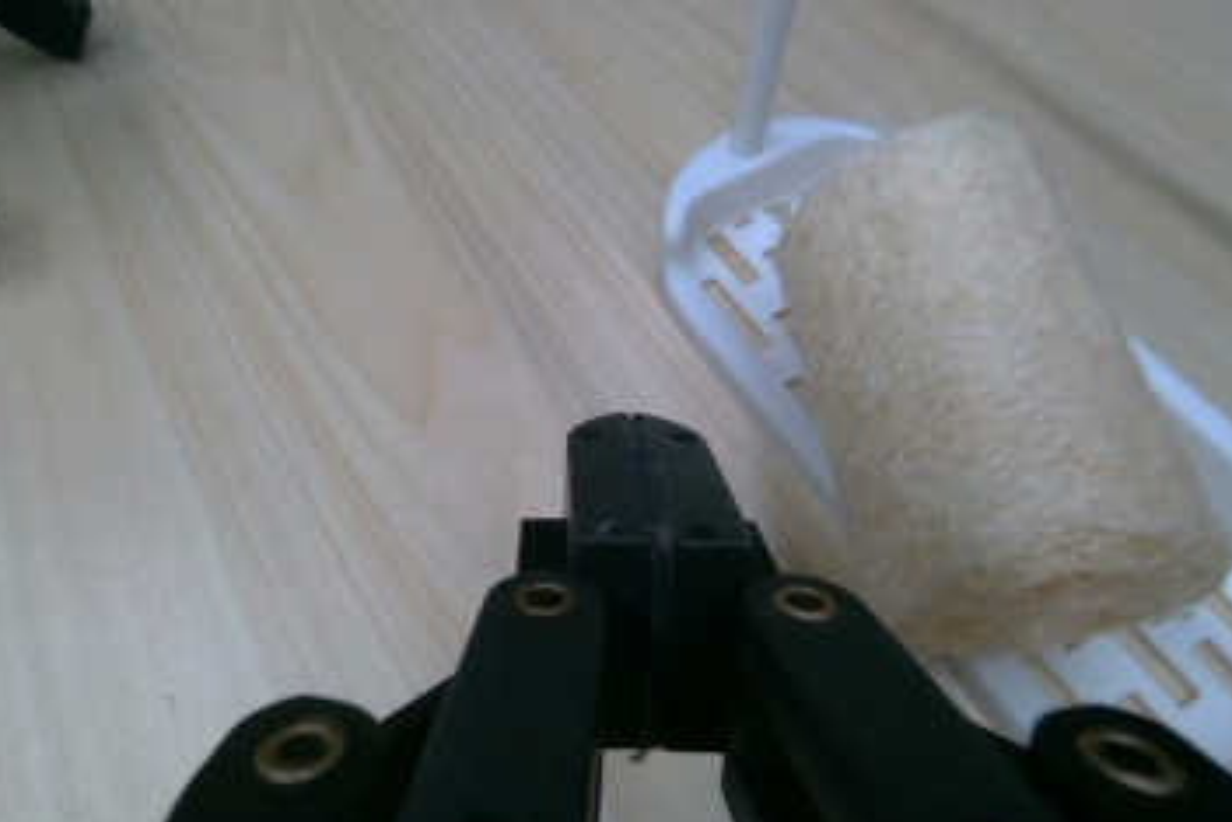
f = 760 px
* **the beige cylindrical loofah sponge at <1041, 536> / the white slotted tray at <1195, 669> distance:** 7 cm.
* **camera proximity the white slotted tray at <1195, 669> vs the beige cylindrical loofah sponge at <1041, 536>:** The beige cylindrical loofah sponge.
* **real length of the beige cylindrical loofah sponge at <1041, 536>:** 8 cm.
